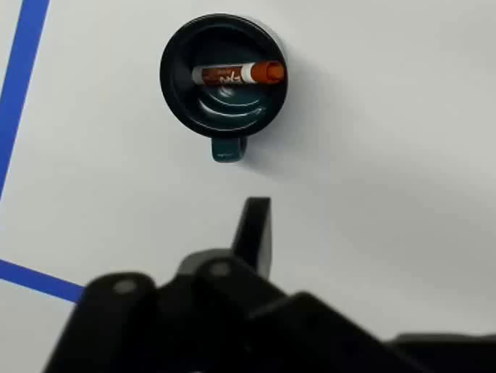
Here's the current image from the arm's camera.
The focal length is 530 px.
How wide is the mug from the gripper's point of view? Tell me briefly. Looks like 10.4 cm.
Tell me the distance between the marker near <263, 72> and the mug near <224, 112>. Tell me briefly. It comes to 9.5 cm.
whats closer to the camera the mug or the marker
Tell me briefly. It looks like the marker is nearer.
